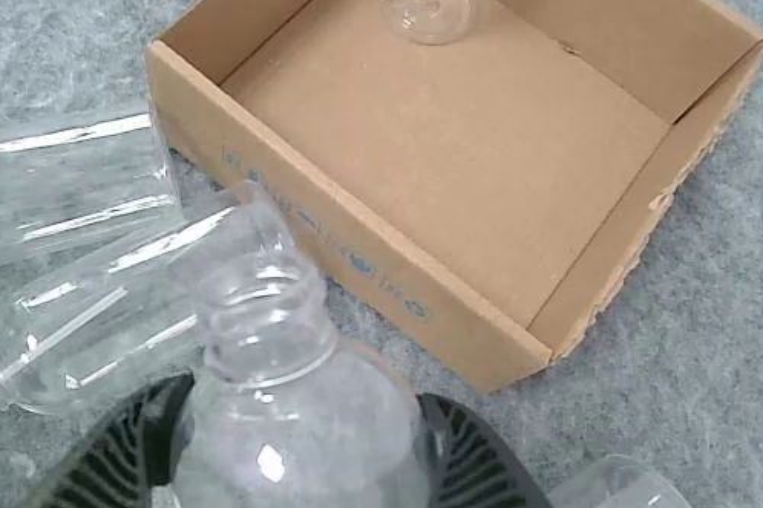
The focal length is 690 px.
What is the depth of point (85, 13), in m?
0.29
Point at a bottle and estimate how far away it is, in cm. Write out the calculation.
Pixel: (302, 490)
Edges: (173, 455), (426, 455)
Apparent size = 426 - 173 = 253 px
Real size ≈ 4.3 cm
Distance = focal length * real size / apparent size = 690 * 4.3 / 253 = 11.7 cm
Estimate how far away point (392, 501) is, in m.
0.12
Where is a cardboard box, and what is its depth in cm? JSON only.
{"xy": [483, 181], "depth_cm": 27.7}
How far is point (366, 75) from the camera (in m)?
0.29
